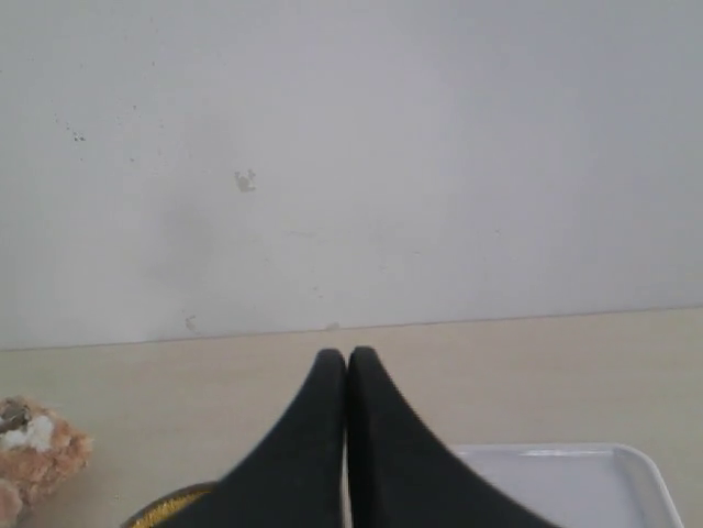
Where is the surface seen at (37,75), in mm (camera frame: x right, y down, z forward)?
(-381, -201, 668)

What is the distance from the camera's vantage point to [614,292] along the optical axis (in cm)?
67.7

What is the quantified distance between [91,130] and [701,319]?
775 millimetres

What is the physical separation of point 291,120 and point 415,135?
14.8cm

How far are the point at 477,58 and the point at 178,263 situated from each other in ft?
1.55

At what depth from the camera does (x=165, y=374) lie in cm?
73.7

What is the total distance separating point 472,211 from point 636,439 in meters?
0.29

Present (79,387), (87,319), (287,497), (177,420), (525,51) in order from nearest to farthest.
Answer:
(287,497) < (525,51) < (177,420) < (79,387) < (87,319)

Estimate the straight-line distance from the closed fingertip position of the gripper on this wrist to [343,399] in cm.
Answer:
2.9

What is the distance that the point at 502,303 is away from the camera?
27.86 inches

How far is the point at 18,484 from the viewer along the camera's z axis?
1.594 feet

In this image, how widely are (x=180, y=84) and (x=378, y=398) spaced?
0.63 m

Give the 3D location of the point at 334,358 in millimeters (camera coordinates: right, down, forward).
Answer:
(-3, 23, 108)

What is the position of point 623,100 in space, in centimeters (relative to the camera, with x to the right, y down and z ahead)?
(29.1, -14.8, 58.1)

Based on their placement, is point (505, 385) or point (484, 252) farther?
point (484, 252)

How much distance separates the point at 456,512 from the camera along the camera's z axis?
61mm

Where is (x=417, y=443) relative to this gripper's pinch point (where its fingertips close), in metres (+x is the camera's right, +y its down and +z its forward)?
(0.010, -0.003, -0.042)

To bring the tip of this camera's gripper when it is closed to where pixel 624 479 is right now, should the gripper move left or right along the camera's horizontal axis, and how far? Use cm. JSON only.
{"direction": "right", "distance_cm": 23.0}

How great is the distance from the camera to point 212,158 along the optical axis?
680 mm

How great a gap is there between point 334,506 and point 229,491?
1.3 cm

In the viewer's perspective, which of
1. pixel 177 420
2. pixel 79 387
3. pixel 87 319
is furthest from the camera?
pixel 87 319

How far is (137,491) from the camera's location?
54.4cm

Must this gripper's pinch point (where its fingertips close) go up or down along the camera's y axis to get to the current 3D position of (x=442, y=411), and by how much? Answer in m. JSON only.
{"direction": "down", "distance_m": 0.148}

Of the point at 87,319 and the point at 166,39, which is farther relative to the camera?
the point at 87,319

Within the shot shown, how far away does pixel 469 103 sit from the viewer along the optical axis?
1.985 ft

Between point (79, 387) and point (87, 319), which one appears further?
point (87, 319)

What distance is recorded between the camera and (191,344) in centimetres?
80.2
